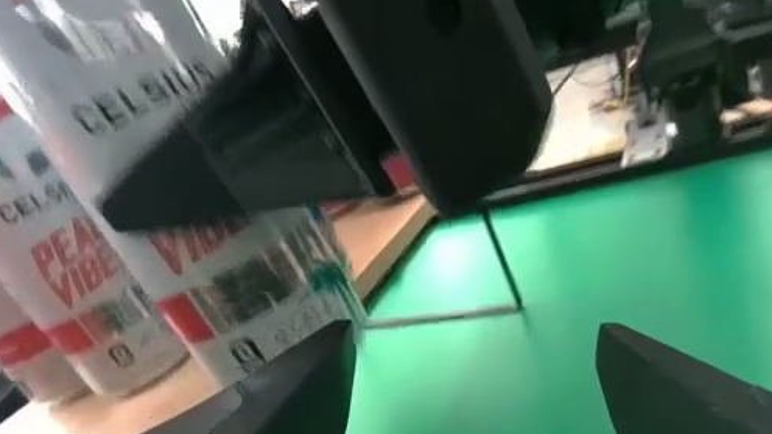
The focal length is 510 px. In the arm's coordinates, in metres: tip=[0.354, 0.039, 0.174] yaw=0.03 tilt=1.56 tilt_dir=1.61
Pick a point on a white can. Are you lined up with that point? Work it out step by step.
White can: at (7, 203)
Where the gripper would land if lowered vertically: below the picture
Error right in the picture ≈ -0.172 m
Error up in the picture ≈ 0.103 m
Picture right, in the arm's axes = (cos(yaw), sin(yaw)) = (cos(0.03), sin(0.03)) = (1.000, 0.030)
Picture up, in the arm's axes = (-sin(yaw), cos(yaw)) = (-0.030, 1.000)
Move = error right × picture right + error up × picture up = -0.172 × (1.000, 0.030) + 0.103 × (-0.030, 1.000) = (-0.175, 0.098) m
New position = tip + move = (0.354, 0.039) + (-0.175, 0.098) = (0.179, 0.137) m
Distance to move = √((-0.175)² + 0.098²) = 0.201 m
Lined up (within 0.02 m)? 0.201 ≥ 0.02, so no
